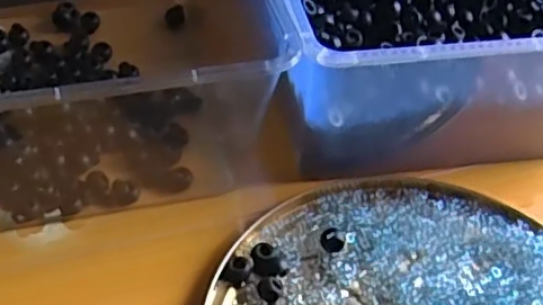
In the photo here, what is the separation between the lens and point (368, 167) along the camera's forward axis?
1.684ft

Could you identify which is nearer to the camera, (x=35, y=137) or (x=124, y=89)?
(x=35, y=137)

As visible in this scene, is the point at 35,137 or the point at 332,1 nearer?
the point at 35,137

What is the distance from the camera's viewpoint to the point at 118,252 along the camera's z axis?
465 millimetres

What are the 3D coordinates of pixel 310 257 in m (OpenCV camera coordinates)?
(0.027, 0.076, 0.473)

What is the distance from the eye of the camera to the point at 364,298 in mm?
457

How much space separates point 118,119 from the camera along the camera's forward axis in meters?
0.532

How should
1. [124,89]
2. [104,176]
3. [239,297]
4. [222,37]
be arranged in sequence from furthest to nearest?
1. [222,37]
2. [124,89]
3. [104,176]
4. [239,297]

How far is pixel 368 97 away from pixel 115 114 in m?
0.204

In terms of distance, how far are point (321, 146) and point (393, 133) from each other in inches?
2.13

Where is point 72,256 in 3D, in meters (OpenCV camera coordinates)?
(-0.142, 0.074, 0.458)

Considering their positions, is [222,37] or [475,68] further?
[222,37]

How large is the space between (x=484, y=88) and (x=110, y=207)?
11.16 inches

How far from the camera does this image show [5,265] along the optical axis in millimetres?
443

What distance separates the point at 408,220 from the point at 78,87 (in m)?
0.288

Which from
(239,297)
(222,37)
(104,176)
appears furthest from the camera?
(222,37)

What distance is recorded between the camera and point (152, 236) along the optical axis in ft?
1.556

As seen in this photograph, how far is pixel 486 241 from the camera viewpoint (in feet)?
1.620

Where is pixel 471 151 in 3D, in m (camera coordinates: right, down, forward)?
(0.155, 0.001, 0.534)

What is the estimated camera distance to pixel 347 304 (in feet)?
1.486

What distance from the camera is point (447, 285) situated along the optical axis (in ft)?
1.519

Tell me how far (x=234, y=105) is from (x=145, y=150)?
89 millimetres

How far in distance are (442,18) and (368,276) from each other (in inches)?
9.58
